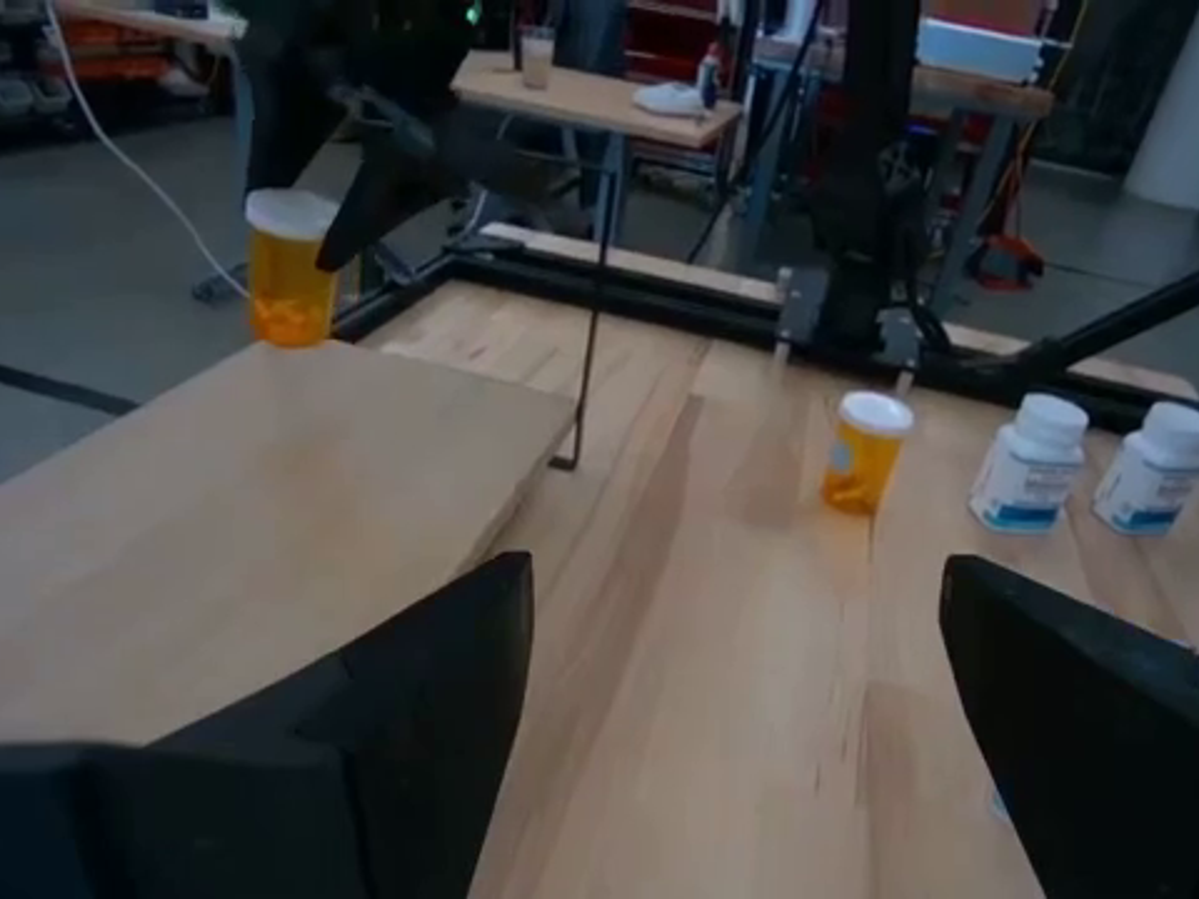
Query: Estimate the actual length of the white medicine bottle located at (1037, 458). Roughly is fine. Tell me briefly.
Result: Estimated 9 cm.
Query: How much is the width of the white medicine bottle located at (1037, 458)? Roughly is fine. Answer in a sentence.
Result: I'd say 5 cm.
Query: Checking: how far is the white medicine bottle located at (1037, 458) from my camera right now? Roughly is fine. Tell me briefly.
Result: 50 cm.
